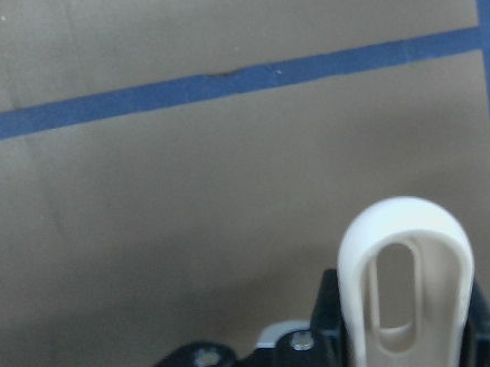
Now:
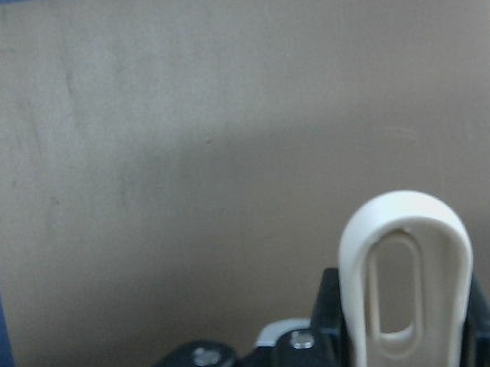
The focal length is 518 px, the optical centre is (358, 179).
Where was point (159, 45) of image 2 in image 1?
[148, 178]
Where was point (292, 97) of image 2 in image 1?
[289, 221]
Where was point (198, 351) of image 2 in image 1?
on the gripper
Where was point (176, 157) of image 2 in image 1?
[176, 287]
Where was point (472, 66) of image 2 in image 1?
[469, 178]
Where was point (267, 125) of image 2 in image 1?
[266, 250]
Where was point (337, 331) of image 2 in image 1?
on the gripper
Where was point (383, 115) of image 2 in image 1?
hidden
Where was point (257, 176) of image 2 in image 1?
[259, 299]
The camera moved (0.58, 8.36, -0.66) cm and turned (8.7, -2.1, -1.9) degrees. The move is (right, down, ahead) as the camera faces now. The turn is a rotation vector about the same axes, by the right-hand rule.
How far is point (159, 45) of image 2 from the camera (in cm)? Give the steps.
Same point in image 1: (148, 178)
Lens distortion: small
Without the rotation = (148, 178) rotated by (-8.7, 2.1, 1.9) degrees = (167, 250)
Disparity in y = 250 - 45 = 205 px
Pixels from centre = 250 - 179 = 71 px
Depth = (focal length * move down - pixels from centre * move ahead) / disparity = (518 * 8.36 - 71 * (-0.66)) / 205 = (4330.48 - (-46.86)) / 205 = 4377.34 / 205 = 21.4 cm
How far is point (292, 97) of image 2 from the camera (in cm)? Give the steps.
Same point in image 1: (289, 221)
Lens distortion: small
Without the rotation = (289, 221) rotated by (-8.7, 2.1, 1.9) degrees = (304, 299)
Disparity in y = 299 - 97 = 202 px
Pixels from centre = 299 - 179 = 120 px
Depth = (focal length * move down - pixels from centre * move ahead) / disparity = (518 * 8.36 - 120 * (-0.66)) / 202 = (4330.48 - (-79.2)) / 202 = 4409.68 / 202 = 21.8 cm
